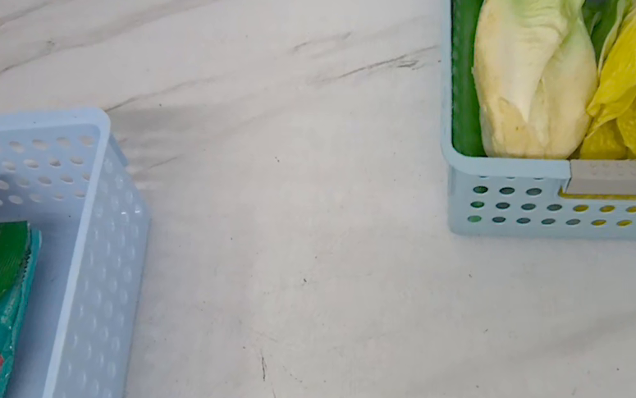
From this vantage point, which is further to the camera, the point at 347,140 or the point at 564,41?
the point at 347,140

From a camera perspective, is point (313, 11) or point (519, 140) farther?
point (313, 11)

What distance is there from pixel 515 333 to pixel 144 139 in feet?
0.99

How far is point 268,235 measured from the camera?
1.234 ft

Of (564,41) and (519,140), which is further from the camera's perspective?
(564,41)

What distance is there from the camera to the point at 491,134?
0.32 m

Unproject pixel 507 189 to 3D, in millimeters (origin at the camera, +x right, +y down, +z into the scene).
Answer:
(106, -4, 302)

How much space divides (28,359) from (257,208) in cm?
17.0

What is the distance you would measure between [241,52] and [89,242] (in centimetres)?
22.9

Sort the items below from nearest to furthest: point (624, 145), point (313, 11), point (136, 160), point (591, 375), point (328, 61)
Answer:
point (591, 375)
point (624, 145)
point (136, 160)
point (328, 61)
point (313, 11)

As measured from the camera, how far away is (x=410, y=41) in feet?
1.50

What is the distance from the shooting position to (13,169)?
0.38 metres

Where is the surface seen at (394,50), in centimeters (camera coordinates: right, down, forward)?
(6.3, -10.8, 45.4)

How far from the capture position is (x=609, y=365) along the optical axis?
29.7cm

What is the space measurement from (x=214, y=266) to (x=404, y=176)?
0.14 m

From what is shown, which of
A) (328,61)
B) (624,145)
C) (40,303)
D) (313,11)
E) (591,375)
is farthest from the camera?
(313,11)

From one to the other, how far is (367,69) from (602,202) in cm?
21.5

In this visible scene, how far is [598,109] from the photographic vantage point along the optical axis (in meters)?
0.31

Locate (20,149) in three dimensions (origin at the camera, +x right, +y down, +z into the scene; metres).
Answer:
(-0.182, -0.026, 0.364)

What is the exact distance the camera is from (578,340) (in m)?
0.31

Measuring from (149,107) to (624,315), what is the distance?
0.37 metres

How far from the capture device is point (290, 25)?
0.49m

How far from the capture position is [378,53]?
1.494 ft
